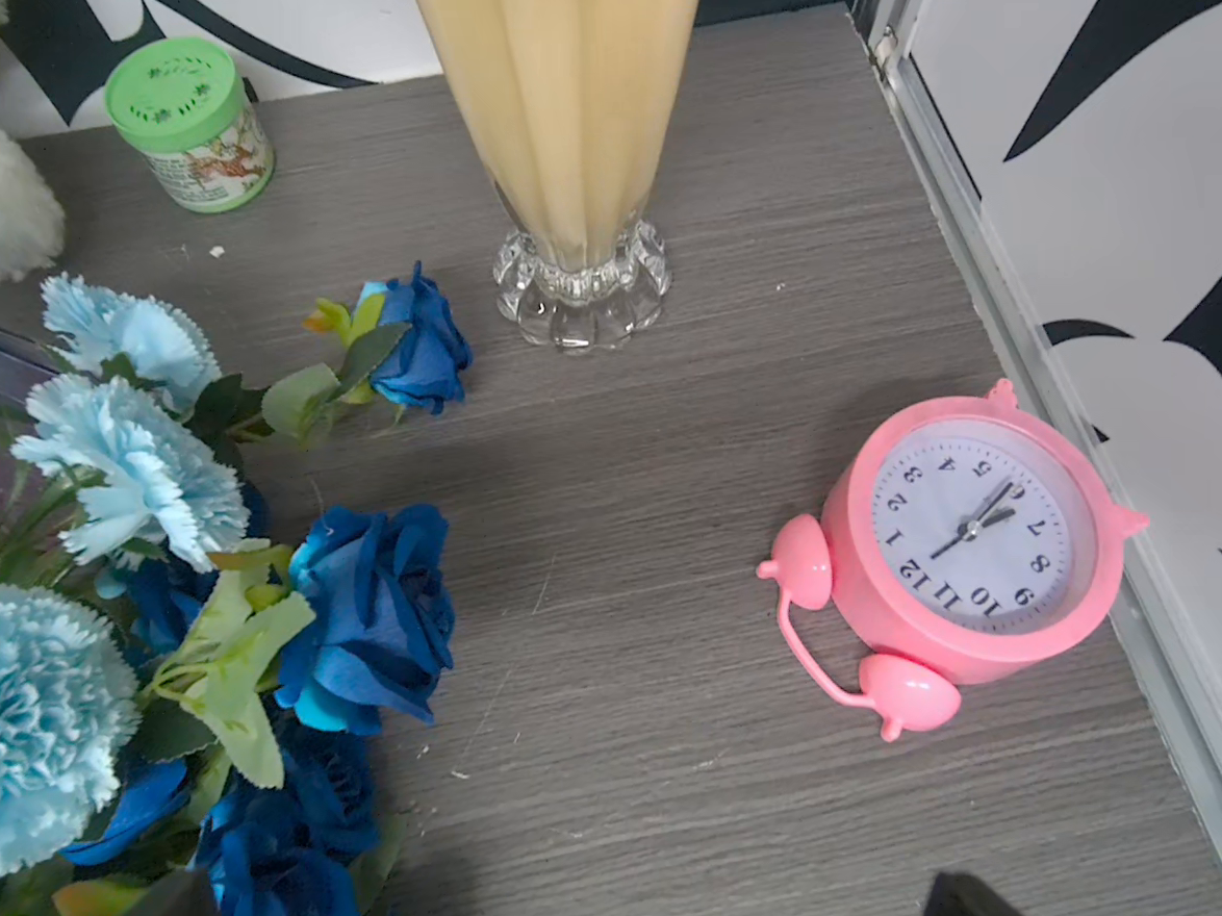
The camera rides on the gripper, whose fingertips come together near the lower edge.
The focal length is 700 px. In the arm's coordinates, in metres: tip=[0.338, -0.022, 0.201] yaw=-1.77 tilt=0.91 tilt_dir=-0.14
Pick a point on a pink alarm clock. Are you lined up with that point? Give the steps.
Pink alarm clock: pixel (975, 551)
Going straight down, the gripper lands at: (637, 877)
Error right in the image ~ 0.138 m
Error up in the image ~ 0.111 m
Image right, in the arm's axes = (cos(yaw), sin(yaw)) = (cos(-1.77), sin(-1.77)) = (-0.198, -0.980)
Image up, in the arm's axes = (-sin(yaw), cos(yaw)) = (0.980, -0.198)
Move = error right * image right + error up * image up = 0.138 * (-0.198, -0.980) + 0.111 * (0.980, -0.198) = (0.081, -0.157) m
New position = tip + move = (0.338, -0.022) + (0.081, -0.157) = (0.419, -0.179) m
Distance to move = sqrt(0.081**2 + (-0.157)**2) = 0.177 m
Lined up (within 0.02 m)? 0.177 >= 0.02, so no
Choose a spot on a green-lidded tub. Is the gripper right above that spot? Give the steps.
Green-lidded tub: pixel (186, 122)
Going straight down, the gripper lands at: (637, 877)
Error right in the image ~ -0.222 m
Error up in the image ~ 0.318 m
Image right, in the arm's axes = (cos(yaw), sin(yaw)) = (cos(-1.77), sin(-1.77)) = (-0.198, -0.980)
Image up, in the arm's axes = (-sin(yaw), cos(yaw)) = (0.980, -0.198)
Move = error right * image right + error up * image up = -0.222 * (-0.198, -0.980) + 0.318 * (0.980, -0.198) = (0.356, 0.155) m
New position = tip + move = (0.338, -0.022) + (0.356, 0.155) = (0.694, 0.133) m
Distance to move = sqrt(0.356**2 + 0.155**2) = 0.388 m
Lined up (within 0.02 m)? 0.388 >= 0.02, so no
